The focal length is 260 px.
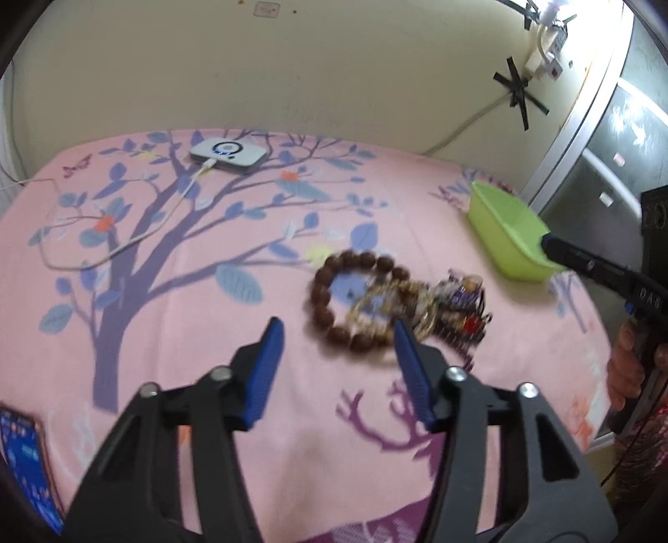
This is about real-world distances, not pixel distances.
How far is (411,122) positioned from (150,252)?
0.45 m

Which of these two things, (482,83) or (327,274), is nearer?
(327,274)

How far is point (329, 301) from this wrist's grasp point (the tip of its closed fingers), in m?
0.07

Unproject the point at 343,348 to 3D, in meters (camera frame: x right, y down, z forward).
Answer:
(0.005, 0.060, 0.177)

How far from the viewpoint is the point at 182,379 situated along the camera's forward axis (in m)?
0.13

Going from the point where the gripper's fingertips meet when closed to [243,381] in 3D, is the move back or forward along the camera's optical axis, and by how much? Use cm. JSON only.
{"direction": "back", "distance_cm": 5.8}

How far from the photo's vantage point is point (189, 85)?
0.26 meters

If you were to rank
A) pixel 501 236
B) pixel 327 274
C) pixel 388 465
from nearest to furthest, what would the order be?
1. pixel 388 465
2. pixel 327 274
3. pixel 501 236

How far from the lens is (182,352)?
140mm

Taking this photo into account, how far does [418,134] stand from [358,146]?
12.2cm

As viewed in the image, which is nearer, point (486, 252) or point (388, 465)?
point (388, 465)

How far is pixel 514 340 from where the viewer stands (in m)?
0.23

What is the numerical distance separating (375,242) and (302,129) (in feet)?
0.84

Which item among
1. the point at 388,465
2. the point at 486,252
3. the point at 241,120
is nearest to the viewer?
the point at 388,465

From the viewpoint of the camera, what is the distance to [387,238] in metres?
0.27

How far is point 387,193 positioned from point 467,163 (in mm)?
308

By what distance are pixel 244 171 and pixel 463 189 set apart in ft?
1.32

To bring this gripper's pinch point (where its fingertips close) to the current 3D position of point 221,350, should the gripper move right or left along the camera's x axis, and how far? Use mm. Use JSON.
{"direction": "left", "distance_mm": 76}

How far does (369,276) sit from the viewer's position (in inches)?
8.99

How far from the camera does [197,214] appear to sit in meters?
0.22

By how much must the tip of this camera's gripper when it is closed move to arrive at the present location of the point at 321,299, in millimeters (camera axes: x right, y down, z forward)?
(-11, -10, 54)

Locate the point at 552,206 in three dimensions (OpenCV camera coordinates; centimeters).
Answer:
(61.9, -16.6, 53.4)

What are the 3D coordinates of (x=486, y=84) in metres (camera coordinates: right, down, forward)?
(0.288, -0.347, 0.341)

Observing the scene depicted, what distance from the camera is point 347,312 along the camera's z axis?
0.20 metres

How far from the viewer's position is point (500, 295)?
0.27 metres

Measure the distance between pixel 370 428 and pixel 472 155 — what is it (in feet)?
1.85

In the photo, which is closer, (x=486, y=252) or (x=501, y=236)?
(x=501, y=236)
